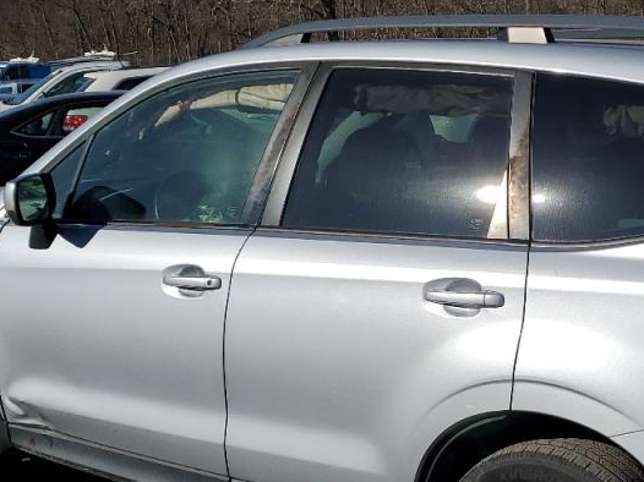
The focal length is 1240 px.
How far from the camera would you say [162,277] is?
428cm

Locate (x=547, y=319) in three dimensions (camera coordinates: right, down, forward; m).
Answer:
(0.60, 0.21, 3.25)

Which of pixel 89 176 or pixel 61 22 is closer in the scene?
pixel 89 176

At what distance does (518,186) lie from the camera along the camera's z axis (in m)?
3.48

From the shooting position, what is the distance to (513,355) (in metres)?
3.30

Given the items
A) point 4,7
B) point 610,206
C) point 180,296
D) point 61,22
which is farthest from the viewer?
point 4,7

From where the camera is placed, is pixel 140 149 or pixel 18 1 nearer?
pixel 140 149

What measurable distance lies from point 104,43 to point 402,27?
188 ft

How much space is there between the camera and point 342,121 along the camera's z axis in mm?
4075

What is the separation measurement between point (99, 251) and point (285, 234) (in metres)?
0.87

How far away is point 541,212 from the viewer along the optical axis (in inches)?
134

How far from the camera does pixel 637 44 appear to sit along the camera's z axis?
3610mm

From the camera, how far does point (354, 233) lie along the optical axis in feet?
12.6

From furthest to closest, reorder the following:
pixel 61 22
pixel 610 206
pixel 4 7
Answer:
pixel 4 7
pixel 61 22
pixel 610 206

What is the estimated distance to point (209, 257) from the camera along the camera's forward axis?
4.15 meters

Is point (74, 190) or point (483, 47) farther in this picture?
point (74, 190)

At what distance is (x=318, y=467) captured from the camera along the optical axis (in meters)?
3.84

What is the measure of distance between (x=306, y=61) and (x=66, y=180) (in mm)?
1211

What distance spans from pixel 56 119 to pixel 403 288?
11848mm

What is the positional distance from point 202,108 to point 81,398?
1.16 m

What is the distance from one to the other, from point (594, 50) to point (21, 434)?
2.74 meters

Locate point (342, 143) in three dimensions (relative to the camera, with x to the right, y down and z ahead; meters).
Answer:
(0.07, -0.31, 4.06)

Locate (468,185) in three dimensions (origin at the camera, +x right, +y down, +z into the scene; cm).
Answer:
(43, -16, 362)
